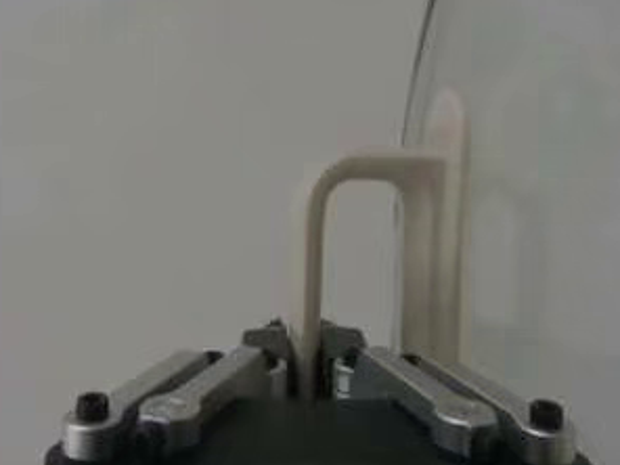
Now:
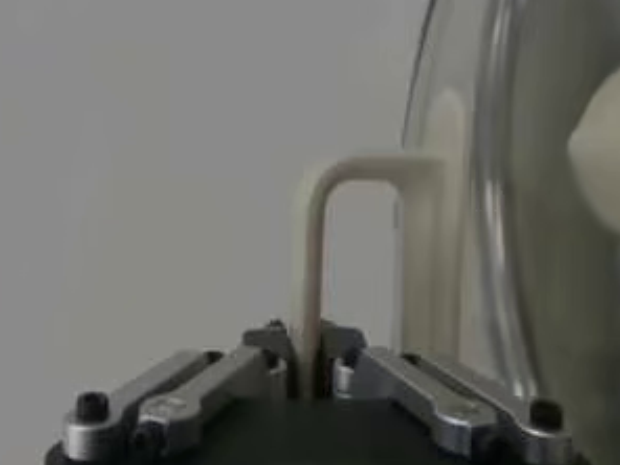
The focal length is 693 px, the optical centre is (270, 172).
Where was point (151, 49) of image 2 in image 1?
out of view
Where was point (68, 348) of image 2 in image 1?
[205, 77]
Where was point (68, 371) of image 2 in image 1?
[204, 97]
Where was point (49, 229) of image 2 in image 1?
out of view
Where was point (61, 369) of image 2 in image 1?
[199, 95]
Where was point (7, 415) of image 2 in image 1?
[151, 134]
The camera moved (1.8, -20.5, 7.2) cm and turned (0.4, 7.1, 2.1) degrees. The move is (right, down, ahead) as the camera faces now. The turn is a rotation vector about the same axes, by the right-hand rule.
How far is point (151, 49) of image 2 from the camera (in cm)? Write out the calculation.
Same point in image 1: out of view, so can't triangulate
Estimated depth: about 50.1 cm
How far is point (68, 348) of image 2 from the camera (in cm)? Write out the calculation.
Same point in image 1: (205, 77)
Lens distortion: small
With the camera's turn undone = (205, 77) rotated by (-0.4, -7.1, -2.1) degrees = (114, 84)
Disparity in y = 84 - 348 = -264 px
Pixels from centre = 84 - 172 = -88 px
Depth = (focal length * move down - pixels from centre * move ahead) / disparity = (693 * (-20.5) - (-88) * 7.2) / (-264) = (-14206.5 - (-633.6)) / (-264) = -13572.9 / (-264) = 51.4 cm
